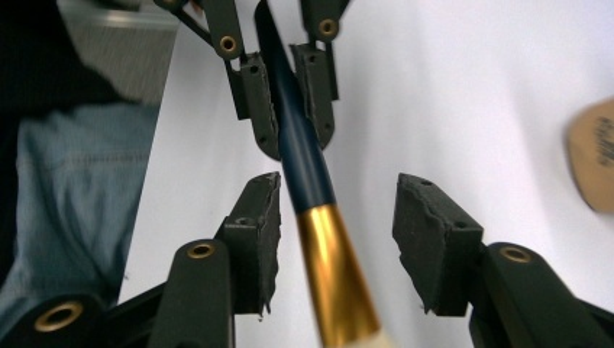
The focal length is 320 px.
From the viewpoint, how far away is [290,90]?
12.9 cm

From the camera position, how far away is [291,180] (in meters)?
0.12

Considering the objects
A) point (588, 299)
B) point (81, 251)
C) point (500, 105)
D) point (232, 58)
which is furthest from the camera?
point (81, 251)

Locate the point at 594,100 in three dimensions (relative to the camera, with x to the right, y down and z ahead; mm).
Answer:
(231, -59, 251)

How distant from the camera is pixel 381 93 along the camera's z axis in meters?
0.24

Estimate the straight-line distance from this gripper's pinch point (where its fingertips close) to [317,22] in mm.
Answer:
63

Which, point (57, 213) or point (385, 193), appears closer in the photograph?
point (385, 193)

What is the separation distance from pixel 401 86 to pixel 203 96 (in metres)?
0.15

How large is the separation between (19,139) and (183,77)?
154mm

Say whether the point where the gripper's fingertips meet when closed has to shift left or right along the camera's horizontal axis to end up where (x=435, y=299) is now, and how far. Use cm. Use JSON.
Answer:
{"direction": "right", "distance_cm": 2.2}

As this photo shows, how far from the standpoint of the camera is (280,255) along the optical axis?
0.19 metres

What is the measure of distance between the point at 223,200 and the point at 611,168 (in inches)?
9.47

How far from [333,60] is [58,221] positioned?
26.6 centimetres

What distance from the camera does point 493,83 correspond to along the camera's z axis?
0.830ft

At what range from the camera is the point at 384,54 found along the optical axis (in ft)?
0.85

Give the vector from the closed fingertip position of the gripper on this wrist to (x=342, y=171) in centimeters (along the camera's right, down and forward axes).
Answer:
(1.6, -0.8, 10.2)

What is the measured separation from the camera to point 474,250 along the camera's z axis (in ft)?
0.23

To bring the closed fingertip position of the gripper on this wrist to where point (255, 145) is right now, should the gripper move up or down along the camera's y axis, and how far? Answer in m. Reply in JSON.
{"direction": "up", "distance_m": 0.026}

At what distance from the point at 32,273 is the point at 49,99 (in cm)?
15.1

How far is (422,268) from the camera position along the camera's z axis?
8.0 centimetres

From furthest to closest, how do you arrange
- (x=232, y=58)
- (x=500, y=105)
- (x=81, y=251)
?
(x=81, y=251), (x=500, y=105), (x=232, y=58)

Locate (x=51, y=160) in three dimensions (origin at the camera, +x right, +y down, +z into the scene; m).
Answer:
(-0.218, -0.011, 0.266)

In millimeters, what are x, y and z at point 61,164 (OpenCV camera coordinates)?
(-210, -8, 267)

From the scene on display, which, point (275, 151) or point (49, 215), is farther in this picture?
point (49, 215)

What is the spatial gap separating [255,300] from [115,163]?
264 mm

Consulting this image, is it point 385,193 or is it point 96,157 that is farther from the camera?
point 96,157

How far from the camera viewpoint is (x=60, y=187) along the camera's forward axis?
26.3 cm
